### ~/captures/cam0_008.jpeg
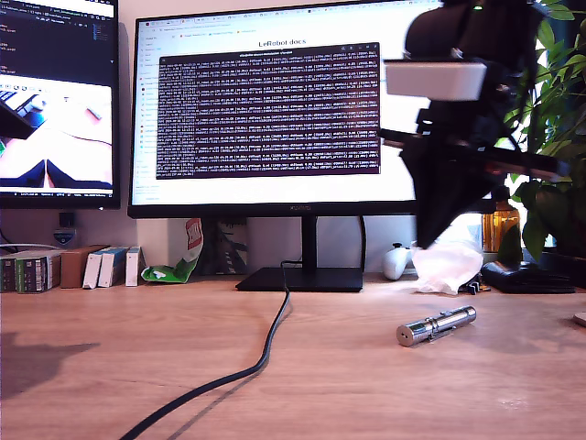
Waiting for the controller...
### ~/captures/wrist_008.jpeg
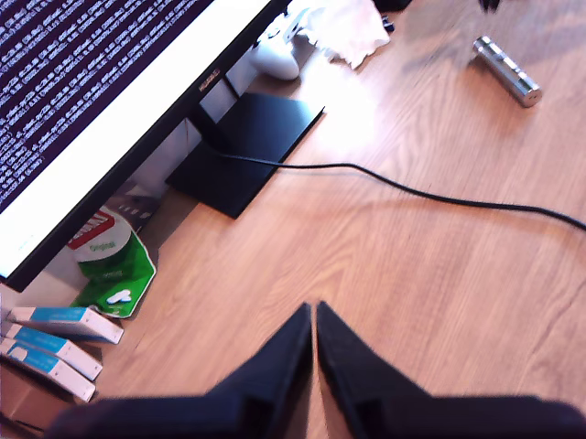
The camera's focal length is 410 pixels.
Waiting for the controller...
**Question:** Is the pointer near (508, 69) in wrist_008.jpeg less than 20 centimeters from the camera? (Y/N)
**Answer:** N.

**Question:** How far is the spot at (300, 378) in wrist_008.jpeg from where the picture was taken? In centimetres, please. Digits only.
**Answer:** 10.1

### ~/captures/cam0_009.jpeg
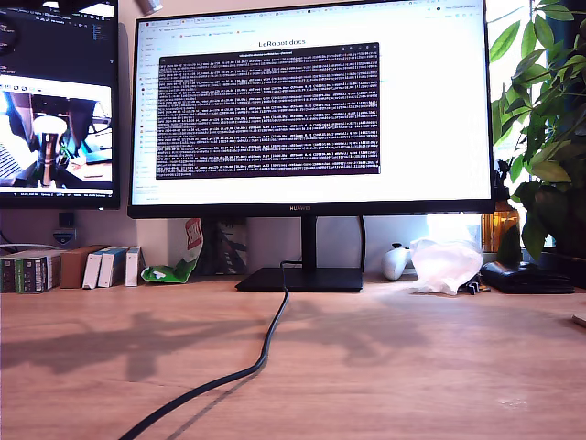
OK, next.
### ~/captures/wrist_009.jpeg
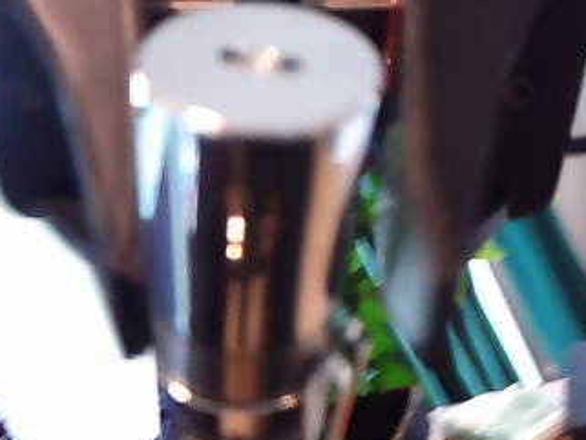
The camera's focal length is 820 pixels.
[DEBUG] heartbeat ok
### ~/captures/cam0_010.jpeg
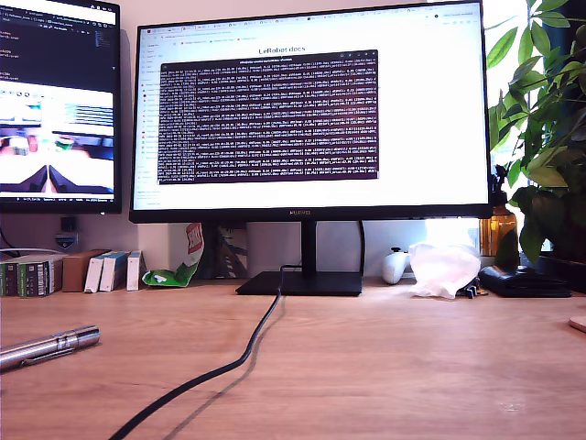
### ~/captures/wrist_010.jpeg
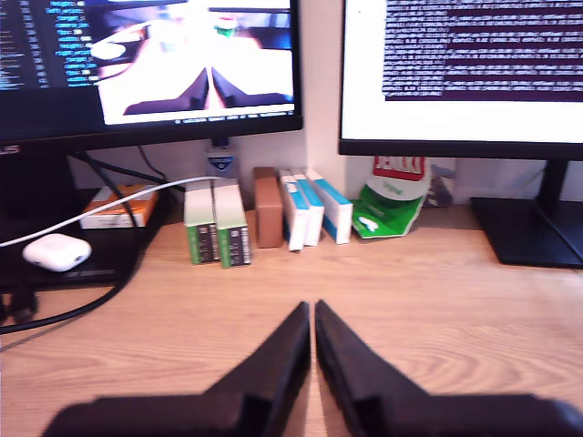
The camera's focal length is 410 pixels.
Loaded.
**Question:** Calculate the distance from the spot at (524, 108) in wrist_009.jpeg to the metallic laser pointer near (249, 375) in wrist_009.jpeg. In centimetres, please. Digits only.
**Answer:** 9.0

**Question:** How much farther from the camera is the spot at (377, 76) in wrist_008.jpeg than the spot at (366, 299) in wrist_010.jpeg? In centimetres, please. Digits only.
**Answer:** 10.7

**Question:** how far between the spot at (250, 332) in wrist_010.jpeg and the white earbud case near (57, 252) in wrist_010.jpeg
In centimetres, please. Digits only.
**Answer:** 22.4

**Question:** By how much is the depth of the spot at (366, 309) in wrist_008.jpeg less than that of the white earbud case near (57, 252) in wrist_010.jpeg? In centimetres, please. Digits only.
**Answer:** 9.4

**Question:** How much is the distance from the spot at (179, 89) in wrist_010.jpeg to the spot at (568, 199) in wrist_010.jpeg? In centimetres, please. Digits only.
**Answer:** 55.3

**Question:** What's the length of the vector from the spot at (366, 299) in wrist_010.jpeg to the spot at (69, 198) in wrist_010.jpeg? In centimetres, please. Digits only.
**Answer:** 38.9

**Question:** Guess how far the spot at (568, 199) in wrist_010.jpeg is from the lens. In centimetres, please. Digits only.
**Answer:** 60.2

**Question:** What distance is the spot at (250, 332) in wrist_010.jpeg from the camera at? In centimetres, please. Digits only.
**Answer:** 35.9

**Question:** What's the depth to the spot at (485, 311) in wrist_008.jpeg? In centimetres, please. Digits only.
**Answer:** 28.3

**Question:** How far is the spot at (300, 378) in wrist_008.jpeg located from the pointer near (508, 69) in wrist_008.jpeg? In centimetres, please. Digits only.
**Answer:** 38.9

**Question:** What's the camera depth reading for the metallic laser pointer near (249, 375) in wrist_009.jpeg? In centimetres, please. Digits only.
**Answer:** 6.9

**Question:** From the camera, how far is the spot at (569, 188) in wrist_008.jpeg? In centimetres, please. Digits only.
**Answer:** 30.6

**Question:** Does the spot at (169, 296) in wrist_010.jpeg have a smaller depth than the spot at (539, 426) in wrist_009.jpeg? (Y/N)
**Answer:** Y.

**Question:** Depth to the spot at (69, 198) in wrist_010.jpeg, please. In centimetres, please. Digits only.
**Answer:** 52.1

